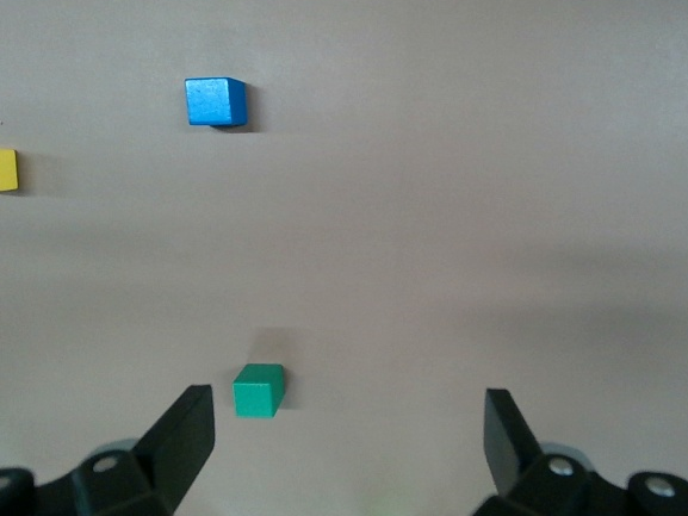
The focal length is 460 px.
<question>To place a cup beside the blue block at 216,99 on the side away from the yellow block at 8,173, should it go left or right of the blue block at 216,99 in the image?</question>
<answer>right</answer>
<question>To make the yellow block at 8,173's bounding box enclose the small green cube at 258,385 as well, do you extend it on the left or right side?</question>
<answer>right</answer>
<question>Would the yellow block at 8,173 have a smaller row number than the small green cube at 258,385 in an image array where row 0 is the top?</question>
<answer>yes</answer>
